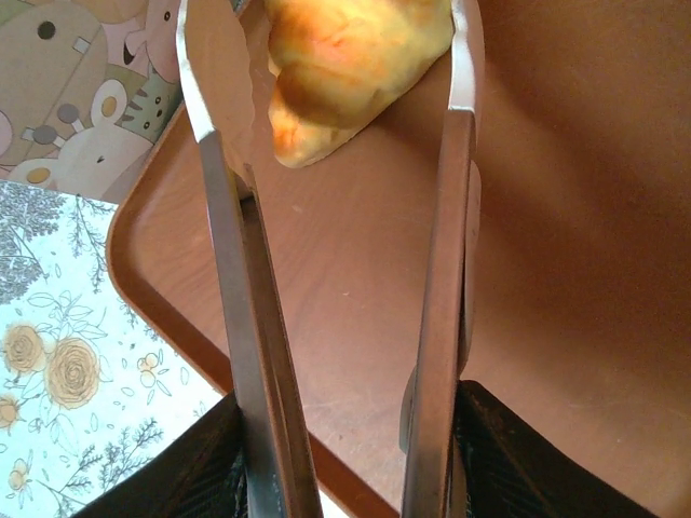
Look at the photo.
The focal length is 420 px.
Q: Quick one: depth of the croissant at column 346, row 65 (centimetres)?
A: The croissant at column 346, row 65 is at a depth of 16 centimetres.
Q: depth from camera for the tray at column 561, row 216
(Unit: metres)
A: From the viewpoint of this photo, the tray at column 561, row 216 is 0.16 metres away.
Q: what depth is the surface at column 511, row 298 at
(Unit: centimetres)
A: Seen from the camera, the surface at column 511, row 298 lies at a depth of 16 centimetres.
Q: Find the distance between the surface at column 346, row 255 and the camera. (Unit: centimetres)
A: In this image, the depth of the surface at column 346, row 255 is roughly 19 centimetres.
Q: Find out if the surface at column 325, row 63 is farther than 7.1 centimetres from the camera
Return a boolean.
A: True
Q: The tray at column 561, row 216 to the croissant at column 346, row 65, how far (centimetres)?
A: Taking depth into account, the tray at column 561, row 216 and the croissant at column 346, row 65 are 10 centimetres apart.
